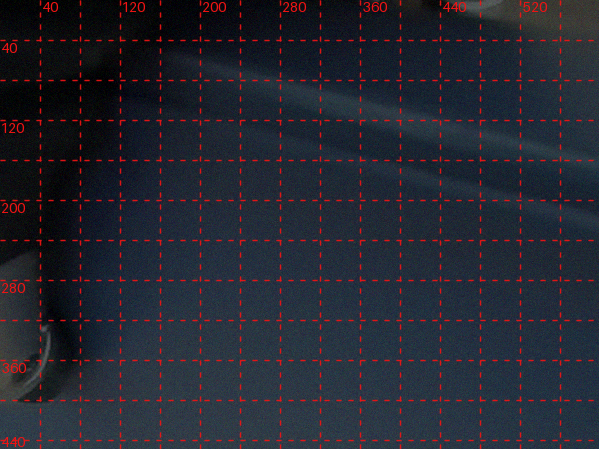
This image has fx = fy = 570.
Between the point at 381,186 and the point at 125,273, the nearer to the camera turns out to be the point at 381,186.
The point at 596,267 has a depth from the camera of 6.5 centimetres.
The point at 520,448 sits 7.7 centimetres from the camera.
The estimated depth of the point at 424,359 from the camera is 7.6 centimetres.
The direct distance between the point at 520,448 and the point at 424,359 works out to 1.6 centimetres.
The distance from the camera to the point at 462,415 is 7.7 centimetres.
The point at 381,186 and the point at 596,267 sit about 2.4 centimetres from each other.
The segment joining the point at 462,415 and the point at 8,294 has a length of 6.5 centimetres.
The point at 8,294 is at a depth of 7.9 centimetres.
